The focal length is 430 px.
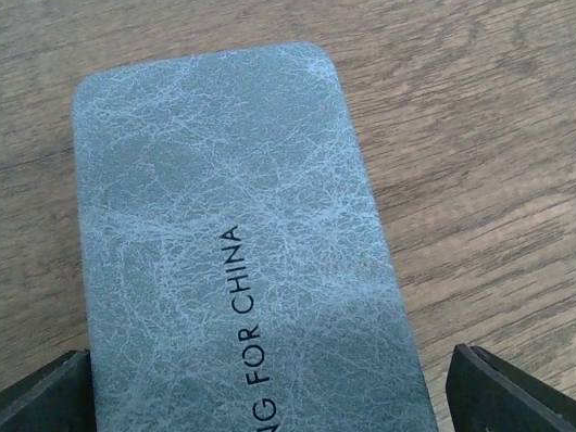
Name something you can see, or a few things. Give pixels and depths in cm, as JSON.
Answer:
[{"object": "grey case", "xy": [236, 280], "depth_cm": 8.8}]

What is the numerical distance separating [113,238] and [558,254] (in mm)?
127

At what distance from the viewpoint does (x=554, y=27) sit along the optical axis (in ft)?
0.52

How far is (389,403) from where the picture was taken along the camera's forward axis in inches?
3.28

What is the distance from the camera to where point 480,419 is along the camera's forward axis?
8.2cm

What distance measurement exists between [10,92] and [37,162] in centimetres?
2.8

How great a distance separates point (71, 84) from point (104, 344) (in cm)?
9.5

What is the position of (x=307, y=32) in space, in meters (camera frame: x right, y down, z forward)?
(0.007, -0.065, 0.149)

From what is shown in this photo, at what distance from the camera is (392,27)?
0.15 metres

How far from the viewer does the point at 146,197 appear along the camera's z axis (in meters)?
0.09

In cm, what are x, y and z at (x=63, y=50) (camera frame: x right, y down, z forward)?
(-7.6, -5.6, 14.1)

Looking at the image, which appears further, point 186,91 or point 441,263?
point 441,263

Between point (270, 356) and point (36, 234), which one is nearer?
point (270, 356)

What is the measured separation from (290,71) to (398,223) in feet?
0.19

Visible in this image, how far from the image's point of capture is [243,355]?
84 mm

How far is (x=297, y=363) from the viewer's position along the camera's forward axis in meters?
0.08

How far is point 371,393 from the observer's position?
0.08 meters
